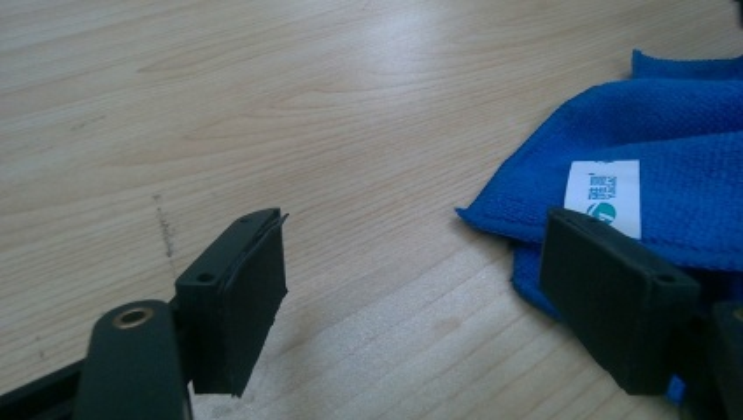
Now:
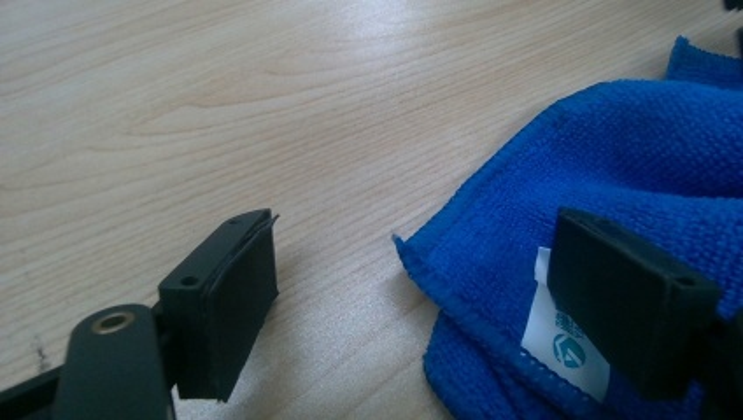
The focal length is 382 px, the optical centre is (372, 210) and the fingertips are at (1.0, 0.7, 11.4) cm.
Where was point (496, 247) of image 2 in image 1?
[539, 188]
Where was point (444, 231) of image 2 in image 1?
[496, 188]
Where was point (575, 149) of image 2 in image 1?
[583, 133]
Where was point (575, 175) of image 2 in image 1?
[586, 150]
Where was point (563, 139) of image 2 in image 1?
[574, 126]
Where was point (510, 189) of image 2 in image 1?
[541, 161]
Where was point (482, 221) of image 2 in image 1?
[522, 182]
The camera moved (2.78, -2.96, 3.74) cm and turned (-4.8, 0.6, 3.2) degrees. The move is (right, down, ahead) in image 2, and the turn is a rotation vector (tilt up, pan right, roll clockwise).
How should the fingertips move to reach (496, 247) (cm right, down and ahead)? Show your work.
Match in image 1: (539, 188)
Lens distortion: small
Without the rotation = (539, 188) rotated by (4.8, -0.6, -3.2) degrees = (533, 147)
Shift in y = 147 - 247 = -100 px
Pixels from centre = 147 - 210 = -63 px
Depth = (focal length × move down - pixels from centre × move ahead) / shift = (382 × (-2.96) - (-63) × 3.74) / (-100) = (-1130.72 - (-235.62)) / (-100) = -895.1 / (-100) = 9.0 cm
Right of the camera = (x - centre x) × depth / focal length = (496 - 372) × 9.0 / 382 = 2.9 cm
Down from the camera = (y - centre y) × depth / focal length = (247 - 210) × 9.0 / 382 = 0.9 cm
Offset = (right, down, depth) - fingertips = (2.9, 0.9, 9.0) - (1.0, 0.7, 11.4) = (1.9, 0.2, -2.4) cm
Between the fingers? yes
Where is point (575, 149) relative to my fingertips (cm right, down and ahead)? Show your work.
Match in image 1: (583, 133)
Lens distortion: small
Without the rotation = (583, 133) rotated by (4.8, -0.6, -3.2) degrees = (577, 88)
Shift in y = 88 - 149 = -61 px
Pixels from centre = 88 - 210 = -122 px
Depth = (focal length × move down - pixels from centre × move ahead) / shift = (382 × (-2.96) - (-122) × 3.74) / (-61) = (-1130.72 - (-456.28)) / (-61) = -674.44 / (-61) = 11.1 cm
Right of the camera = (x - centre x) × depth / focal length = (575 - 372) × 11.1 / 382 = 5.9 cm
Down from the camera = (y - centre y) × depth / focal length = (149 - 210) × 11.1 / 382 = -1.8 cm
Offset = (right, down, depth) - fingertips = (5.9, -1.8, 11.1) - (1.0, 0.7, 11.4) = (4.9, -2.5, -0.3) cm
Between the fingers? no
